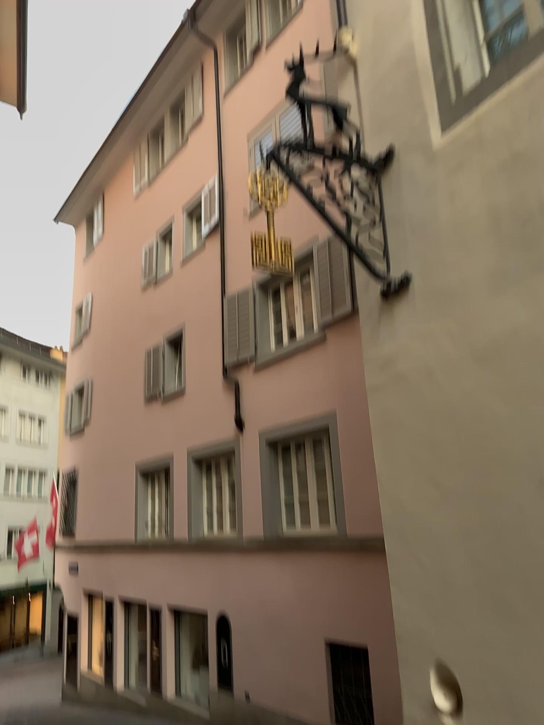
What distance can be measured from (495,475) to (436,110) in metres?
2.13

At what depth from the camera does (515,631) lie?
2.84 metres

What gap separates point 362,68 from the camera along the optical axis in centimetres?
427

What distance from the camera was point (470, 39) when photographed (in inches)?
143

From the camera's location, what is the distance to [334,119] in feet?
12.9

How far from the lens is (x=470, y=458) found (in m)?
3.17

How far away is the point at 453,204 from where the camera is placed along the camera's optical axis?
3.38 metres

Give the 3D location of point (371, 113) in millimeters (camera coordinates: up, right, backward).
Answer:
(1688, 669, -4137)

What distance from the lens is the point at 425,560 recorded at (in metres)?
3.44

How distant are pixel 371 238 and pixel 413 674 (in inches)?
106

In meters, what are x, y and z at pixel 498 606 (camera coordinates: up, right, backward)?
(-1.19, 1.10, -2.94)

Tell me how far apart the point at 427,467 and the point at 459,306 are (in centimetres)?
93

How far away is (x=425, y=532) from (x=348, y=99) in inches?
117

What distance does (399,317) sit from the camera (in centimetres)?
379

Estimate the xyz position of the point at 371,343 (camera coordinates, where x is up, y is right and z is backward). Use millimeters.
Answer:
(118, 652, -4027)

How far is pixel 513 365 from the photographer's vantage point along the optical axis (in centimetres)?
297
